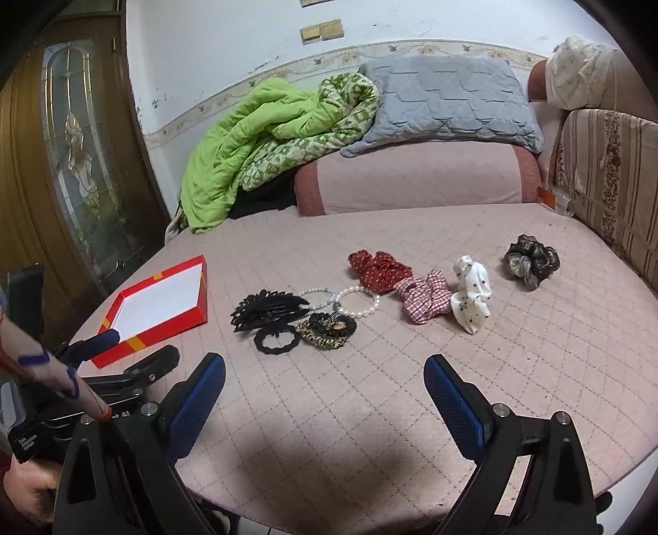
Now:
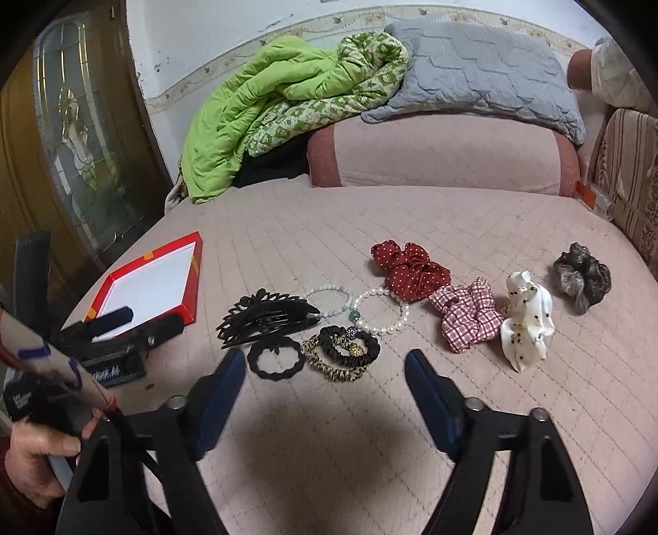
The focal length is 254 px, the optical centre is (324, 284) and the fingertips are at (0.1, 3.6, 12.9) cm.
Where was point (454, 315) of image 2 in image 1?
[412, 295]
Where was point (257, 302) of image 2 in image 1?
[260, 298]
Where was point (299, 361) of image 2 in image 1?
[295, 339]
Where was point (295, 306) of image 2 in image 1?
[290, 300]
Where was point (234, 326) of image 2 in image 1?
[243, 316]
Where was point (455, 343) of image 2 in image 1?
[414, 315]
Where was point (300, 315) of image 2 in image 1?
[294, 306]
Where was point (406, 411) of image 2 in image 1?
[379, 365]
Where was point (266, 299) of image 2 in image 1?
[267, 296]
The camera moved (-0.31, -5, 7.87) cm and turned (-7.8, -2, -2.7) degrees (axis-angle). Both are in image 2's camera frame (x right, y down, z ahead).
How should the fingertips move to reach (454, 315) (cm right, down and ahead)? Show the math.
In image 1: (412, 295)
Lens distortion: large, but it mostly cancels out here
Without the rotation = (412, 295) rotated by (7.8, 2, 2.7) degrees = (422, 265)
Parallax in y = 265 - 315 = -50 px
Pixels from centre = 265 - 284 = -19 px
Depth = (focal length · move down - pixels from centre · move ahead) / parallax = (254 · (-5) - (-19) · 7.87) / (-50) = (-1270 - (-149.53)) / (-50) = -1120.47 / (-50) = 22.4 cm
Right of the camera ≈ 12.8 cm
Down from the camera ≈ 3.0 cm
From the fingertips = (right, down, depth) - fingertips = (12.8, 3.0, 22.4) - (0.1, 3.6, 12.9) = (12.7, -0.6, 9.5) cm
If I closed now, would that point be between the fingertips? no
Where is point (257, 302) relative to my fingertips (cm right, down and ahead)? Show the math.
In image 1: (260, 298)
Lens distortion: small
Without the rotation = (260, 298) rotated by (7.8, 2, 2.7) degrees = (269, 261)
Parallax in y = 261 - 302 = -41 px
Pixels from centre = 261 - 284 = -23 px
Depth = (focal length · move down - pixels from centre · move ahead) / parallax = (254 · (-5) - (-23) · 7.87) / (-41) = (-1270 - (-181.01)) / (-41) = -1088.99 / (-41) = 26.6 cm
Right of the camera ≈ -7.2 cm
Down from the camera ≈ 1.9 cm
From the fingertips = (right, down, depth) - fingertips = (-7.2, 1.9, 26.6) - (0.1, 3.6, 12.9) = (-7.3, -1.7, 13.7) cm
If I closed now, would that point be between the fingertips? no
